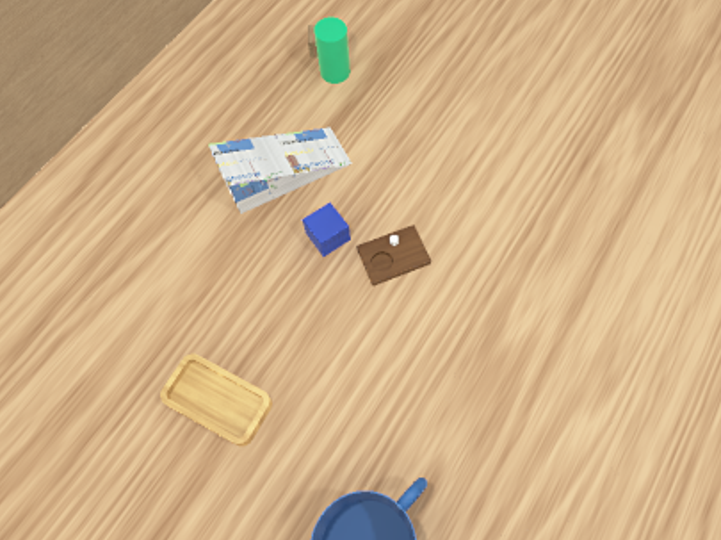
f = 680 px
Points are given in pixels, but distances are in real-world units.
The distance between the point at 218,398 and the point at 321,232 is 0.181 m.
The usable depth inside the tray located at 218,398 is 0.010 m.
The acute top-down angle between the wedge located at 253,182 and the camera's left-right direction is 27°.
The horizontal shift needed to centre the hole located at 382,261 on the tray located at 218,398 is 0.202 m.
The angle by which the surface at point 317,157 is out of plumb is 65°.
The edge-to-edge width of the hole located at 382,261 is 0.022 m.
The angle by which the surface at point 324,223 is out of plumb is 90°.
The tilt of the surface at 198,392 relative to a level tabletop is 0°.
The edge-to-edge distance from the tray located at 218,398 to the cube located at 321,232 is 0.144 m.
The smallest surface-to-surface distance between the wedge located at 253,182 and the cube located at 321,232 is 0.049 m.
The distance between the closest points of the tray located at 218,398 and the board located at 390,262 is 0.144 m.
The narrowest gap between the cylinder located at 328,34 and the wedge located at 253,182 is 0.061 m.
